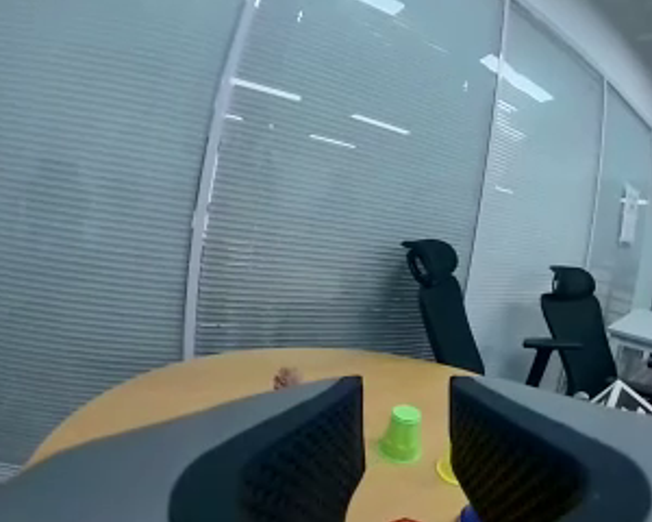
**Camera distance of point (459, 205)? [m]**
Approximately 1.249 metres.

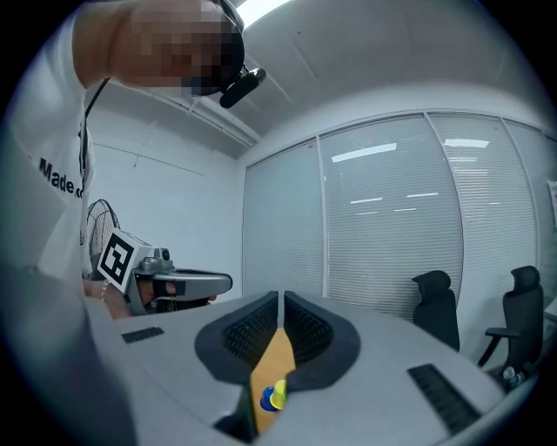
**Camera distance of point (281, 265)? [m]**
Approximately 1.275 metres.

